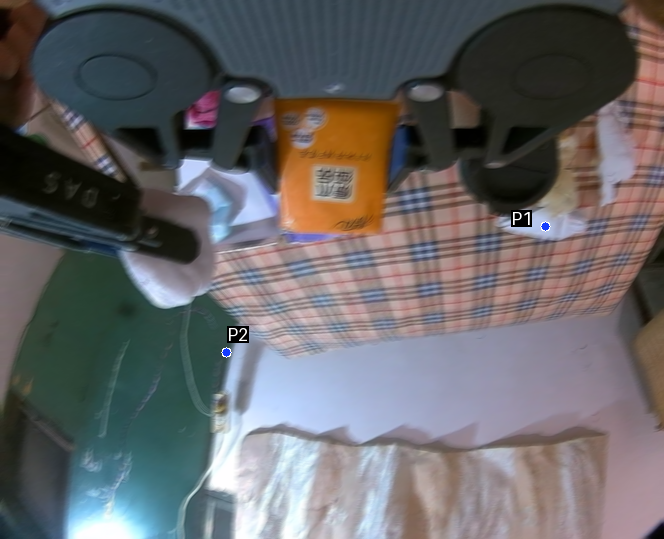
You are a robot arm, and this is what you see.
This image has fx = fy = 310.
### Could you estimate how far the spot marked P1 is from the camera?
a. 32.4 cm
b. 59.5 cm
a.

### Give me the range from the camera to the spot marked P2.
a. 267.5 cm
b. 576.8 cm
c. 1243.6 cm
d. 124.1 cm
d.

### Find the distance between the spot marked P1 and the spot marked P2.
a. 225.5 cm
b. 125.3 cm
b.

